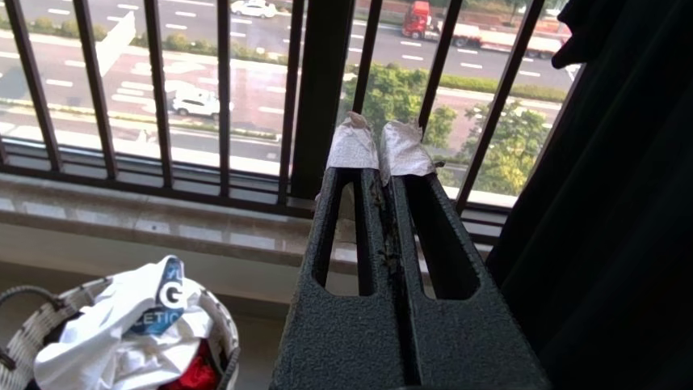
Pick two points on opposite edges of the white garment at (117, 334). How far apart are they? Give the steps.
Physical size ≈ 17.5 cm
Edge pixels: (89, 306), (166, 383)
Apparent size = √((166 - 89)² + (383 - 306)²) = 109 px
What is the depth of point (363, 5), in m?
0.92
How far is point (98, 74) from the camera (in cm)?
106.6
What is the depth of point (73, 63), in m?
1.06
